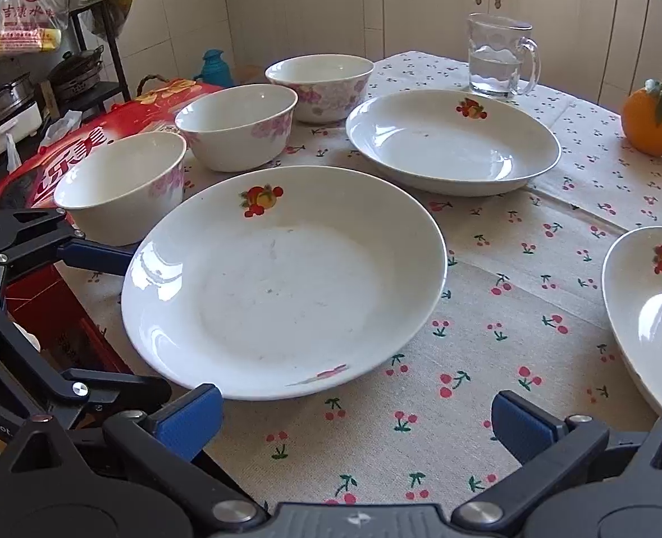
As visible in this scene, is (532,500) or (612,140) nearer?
(532,500)

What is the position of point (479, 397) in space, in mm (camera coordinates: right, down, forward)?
(73, 63, 190)

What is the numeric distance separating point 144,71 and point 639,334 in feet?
6.167

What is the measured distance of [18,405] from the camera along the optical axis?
12.5 centimetres

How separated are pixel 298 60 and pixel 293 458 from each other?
1.350 feet

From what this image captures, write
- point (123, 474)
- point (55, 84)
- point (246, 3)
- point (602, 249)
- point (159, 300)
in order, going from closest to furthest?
point (123, 474) → point (159, 300) → point (602, 249) → point (55, 84) → point (246, 3)

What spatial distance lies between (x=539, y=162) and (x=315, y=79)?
26.1 centimetres

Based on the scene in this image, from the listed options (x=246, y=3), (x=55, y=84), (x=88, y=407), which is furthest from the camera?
(x=246, y=3)

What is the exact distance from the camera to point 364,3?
4.142 ft

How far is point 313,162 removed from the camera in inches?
14.35

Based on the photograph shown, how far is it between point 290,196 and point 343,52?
4.634ft

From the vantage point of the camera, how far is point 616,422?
6.59 inches

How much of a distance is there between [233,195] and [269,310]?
98 millimetres

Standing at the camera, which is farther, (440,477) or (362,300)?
(362,300)

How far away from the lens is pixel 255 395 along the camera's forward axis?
16.3 cm

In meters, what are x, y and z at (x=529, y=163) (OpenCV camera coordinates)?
(0.170, -0.094, 0.326)

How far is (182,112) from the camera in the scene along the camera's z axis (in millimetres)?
350

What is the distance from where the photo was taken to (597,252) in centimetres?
25.9

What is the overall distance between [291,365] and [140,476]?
5.52 inches

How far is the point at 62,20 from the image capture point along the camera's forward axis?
0.868m

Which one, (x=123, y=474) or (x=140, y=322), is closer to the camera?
(x=123, y=474)

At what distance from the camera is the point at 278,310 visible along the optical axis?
0.234m

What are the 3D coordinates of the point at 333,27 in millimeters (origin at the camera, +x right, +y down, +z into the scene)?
(-3, -927, 1412)
